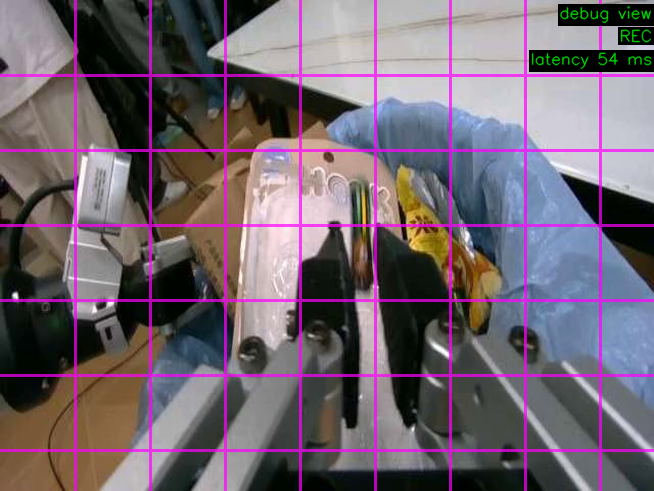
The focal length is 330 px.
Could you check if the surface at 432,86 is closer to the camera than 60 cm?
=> yes
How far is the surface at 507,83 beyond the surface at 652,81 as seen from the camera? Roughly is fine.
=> 6 cm
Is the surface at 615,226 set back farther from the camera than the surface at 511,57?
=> no
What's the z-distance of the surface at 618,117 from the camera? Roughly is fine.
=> 24 cm
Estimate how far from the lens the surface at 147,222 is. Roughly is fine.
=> 134 cm
